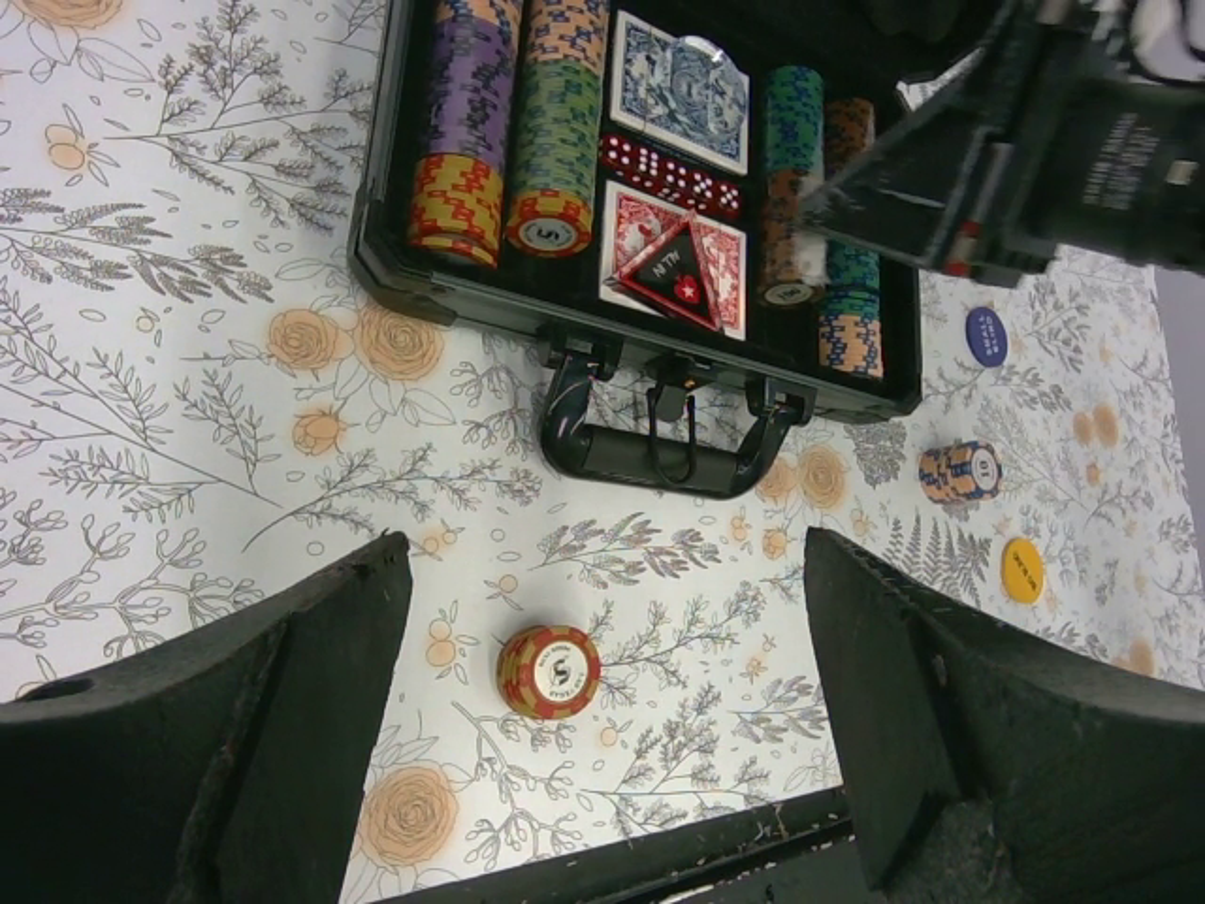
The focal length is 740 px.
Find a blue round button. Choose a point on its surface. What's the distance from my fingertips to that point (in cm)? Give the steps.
Where the fingertips would meet: at (603, 551), depth ≈ 14.9 cm
Blue round button: at (985, 336), depth ≈ 56.1 cm
Ahead = object depth − fingertip depth = 56.1 − 14.9 = 41.2 cm
Right of the fingertips ≈ 28.6 cm
Down from the fingertips ≈ -11.0 cm
Straight-line distance = √(ahead² + right² + down²) = √(41.2² + 28.6² + (-11.0)²) = 51.3 cm
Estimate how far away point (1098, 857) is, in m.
0.063
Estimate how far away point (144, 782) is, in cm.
6.5
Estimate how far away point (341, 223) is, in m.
0.322
